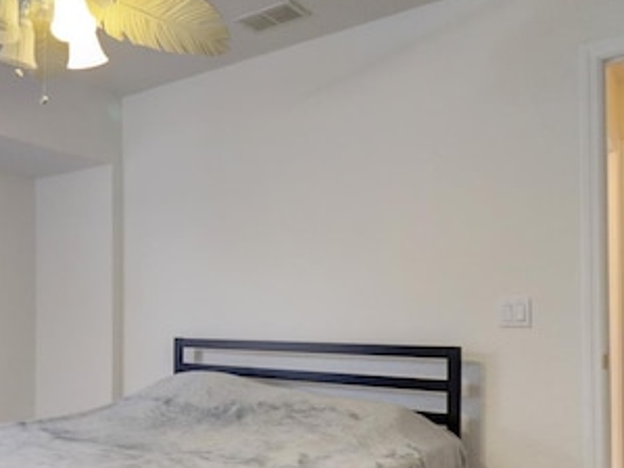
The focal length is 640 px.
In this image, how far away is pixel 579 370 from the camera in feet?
8.61

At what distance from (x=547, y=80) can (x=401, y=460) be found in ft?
5.46

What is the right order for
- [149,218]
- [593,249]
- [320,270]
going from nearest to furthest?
[593,249] → [320,270] → [149,218]

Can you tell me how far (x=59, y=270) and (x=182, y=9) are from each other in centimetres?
285

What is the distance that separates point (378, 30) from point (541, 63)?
2.56 ft

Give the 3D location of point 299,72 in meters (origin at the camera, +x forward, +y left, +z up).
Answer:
(3.48, 0.09, 0.83)

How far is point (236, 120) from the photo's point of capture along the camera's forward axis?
3.67 meters

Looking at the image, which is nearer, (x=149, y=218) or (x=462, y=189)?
(x=462, y=189)

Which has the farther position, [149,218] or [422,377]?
[149,218]

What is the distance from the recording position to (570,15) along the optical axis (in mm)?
2844

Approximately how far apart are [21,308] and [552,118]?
348 centimetres

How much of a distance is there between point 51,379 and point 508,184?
320cm

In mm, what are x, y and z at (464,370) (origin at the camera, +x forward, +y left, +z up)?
(2861, -656, -611)

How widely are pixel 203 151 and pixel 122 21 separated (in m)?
1.80

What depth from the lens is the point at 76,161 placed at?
3986 mm

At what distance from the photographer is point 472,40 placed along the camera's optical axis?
304 cm

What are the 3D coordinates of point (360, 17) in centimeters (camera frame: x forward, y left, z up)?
(322, -20, 100)

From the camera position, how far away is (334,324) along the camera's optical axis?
3.20m

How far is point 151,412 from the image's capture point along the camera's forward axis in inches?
112

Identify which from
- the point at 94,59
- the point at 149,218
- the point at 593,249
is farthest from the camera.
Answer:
the point at 149,218

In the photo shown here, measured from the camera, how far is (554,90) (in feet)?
9.29

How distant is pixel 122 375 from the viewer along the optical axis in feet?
13.0

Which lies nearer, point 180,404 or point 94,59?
point 94,59
